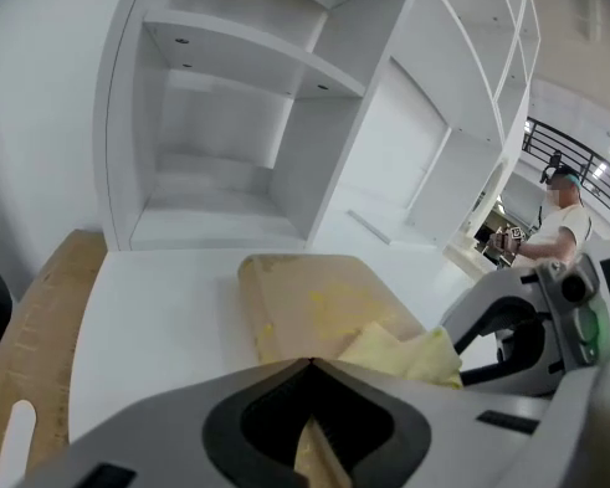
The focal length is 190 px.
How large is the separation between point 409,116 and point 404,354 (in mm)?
763

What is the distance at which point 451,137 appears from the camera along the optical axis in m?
0.662

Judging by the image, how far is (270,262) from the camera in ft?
0.610

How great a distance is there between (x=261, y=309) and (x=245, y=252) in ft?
0.443

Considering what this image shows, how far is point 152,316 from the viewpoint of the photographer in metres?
0.133

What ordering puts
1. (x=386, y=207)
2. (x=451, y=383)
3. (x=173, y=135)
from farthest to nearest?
(x=386, y=207) → (x=173, y=135) → (x=451, y=383)

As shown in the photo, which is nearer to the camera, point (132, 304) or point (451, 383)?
point (451, 383)

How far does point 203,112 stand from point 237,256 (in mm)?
329

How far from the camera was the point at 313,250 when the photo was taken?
1.088 ft

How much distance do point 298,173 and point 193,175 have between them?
0.764 ft

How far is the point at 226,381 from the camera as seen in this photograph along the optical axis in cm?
6.5

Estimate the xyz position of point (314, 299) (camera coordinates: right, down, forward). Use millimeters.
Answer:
(9, 49, 160)

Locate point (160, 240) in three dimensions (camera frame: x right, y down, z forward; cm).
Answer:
(-18.2, -0.9, 20.5)

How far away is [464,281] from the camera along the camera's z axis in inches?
21.07

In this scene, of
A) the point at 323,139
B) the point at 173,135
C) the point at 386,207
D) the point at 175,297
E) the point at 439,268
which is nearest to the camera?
the point at 175,297

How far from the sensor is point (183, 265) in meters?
0.198

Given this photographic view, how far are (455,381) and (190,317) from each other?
0.204 m

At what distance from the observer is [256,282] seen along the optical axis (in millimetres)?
162

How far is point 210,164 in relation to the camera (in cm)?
38.1

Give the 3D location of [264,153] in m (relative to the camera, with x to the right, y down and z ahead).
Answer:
(-0.099, -0.224, 0.440)

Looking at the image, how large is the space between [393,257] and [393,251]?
4.3 centimetres

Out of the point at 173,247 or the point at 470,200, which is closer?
the point at 173,247

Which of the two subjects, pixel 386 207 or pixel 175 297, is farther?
pixel 386 207
